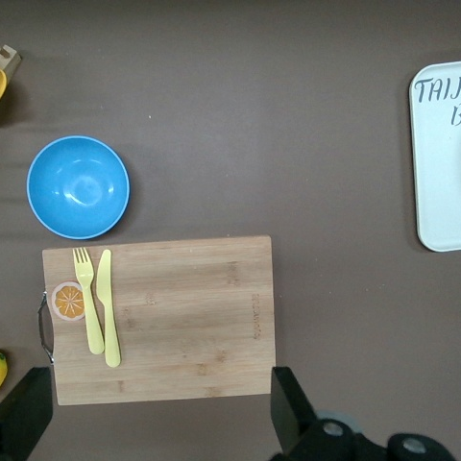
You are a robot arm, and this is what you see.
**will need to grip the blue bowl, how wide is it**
Just about 13.6 cm.

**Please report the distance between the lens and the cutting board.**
The cutting board sits about 54.2 cm away.

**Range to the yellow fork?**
It's 53.4 cm away.

